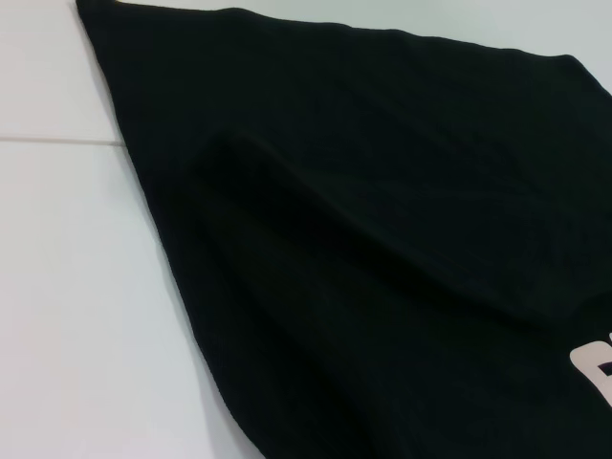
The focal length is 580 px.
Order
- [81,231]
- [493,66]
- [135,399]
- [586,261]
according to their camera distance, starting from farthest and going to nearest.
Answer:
[493,66], [586,261], [81,231], [135,399]

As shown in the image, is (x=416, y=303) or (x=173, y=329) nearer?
(x=173, y=329)

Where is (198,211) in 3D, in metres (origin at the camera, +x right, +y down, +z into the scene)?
(-0.051, -0.011, 0.292)

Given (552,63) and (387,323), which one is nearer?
(387,323)

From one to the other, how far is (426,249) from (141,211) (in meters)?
0.156

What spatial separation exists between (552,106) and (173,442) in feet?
1.557

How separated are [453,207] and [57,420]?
26.4 centimetres

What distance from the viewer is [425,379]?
0.266 metres

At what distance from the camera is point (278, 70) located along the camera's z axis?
0.428 metres

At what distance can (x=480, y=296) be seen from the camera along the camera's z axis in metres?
0.308

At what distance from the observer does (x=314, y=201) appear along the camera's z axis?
306 mm

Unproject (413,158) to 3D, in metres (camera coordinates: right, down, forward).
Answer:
(0.079, -0.052, 0.406)

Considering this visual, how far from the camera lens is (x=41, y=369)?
21.3 cm

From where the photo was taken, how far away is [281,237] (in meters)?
0.297

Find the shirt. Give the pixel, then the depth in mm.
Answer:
(382, 238), 309 mm

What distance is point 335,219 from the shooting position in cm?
30.6

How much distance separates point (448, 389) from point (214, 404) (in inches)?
4.26

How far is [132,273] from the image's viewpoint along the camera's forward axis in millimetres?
257
